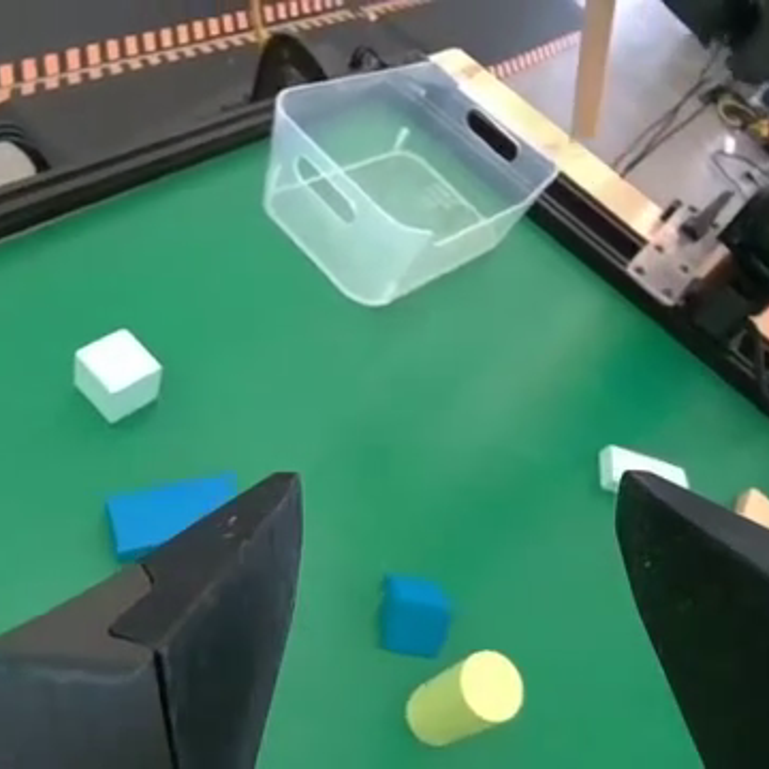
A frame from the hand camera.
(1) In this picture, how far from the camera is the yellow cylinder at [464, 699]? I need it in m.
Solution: about 0.285 m
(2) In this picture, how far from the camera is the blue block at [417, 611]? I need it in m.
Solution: about 0.345 m
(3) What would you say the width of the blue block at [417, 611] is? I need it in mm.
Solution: about 36 mm
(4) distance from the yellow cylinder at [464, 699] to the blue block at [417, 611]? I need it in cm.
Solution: about 6.5 cm
